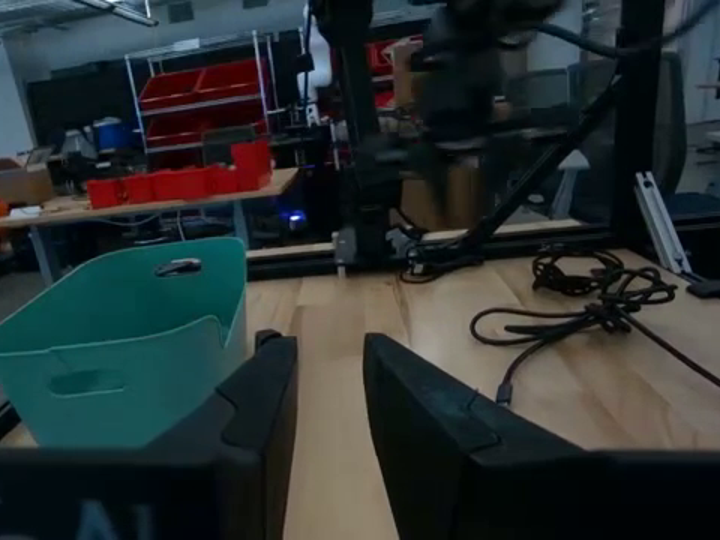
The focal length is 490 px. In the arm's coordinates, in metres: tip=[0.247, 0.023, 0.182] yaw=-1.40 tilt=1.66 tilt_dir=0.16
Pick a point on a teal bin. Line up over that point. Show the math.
Teal bin: at (119, 345)
Where the gripper would land: below the image
Offset right in the image ≈ -0.130 m
Offset up in the image ≈ 0.186 m
Image right, in the arm's axes = (cos(yaw), sin(yaw)) = (cos(-1.40), sin(-1.40)) = (0.170, -0.985)
Image up, in the arm's axes = (-sin(yaw), cos(yaw)) = (0.985, 0.170)
Move = offset right × image right + offset up × image up = -0.130 × (0.170, -0.985) + 0.186 × (0.985, 0.170) = (0.161, 0.160) m
Target = tip + move = (0.247, 0.023) + (0.161, 0.160) = (0.408, 0.183) m
Distance to move = √(0.161² + 0.160²) = 0.227 m
Already lined up (within 0.02 m)? 0.227 ≥ 0.02, so no
